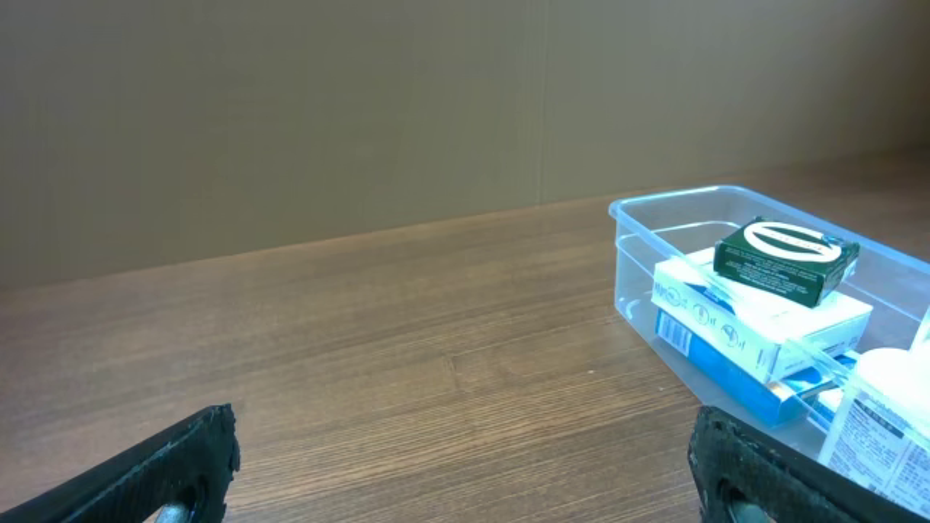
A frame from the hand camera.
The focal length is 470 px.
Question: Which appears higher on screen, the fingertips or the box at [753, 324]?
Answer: In the photo, the box at [753, 324] appears higher than the fingertips.

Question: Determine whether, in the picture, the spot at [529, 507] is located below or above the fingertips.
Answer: In the picture, the spot at [529, 507] is below the fingertips.

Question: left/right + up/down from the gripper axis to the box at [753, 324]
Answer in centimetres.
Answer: Move the gripper 17.5 centimeters right and 8.7 centimeters down.

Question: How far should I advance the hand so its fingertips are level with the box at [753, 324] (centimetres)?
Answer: Around 17.0 centimeters to go.

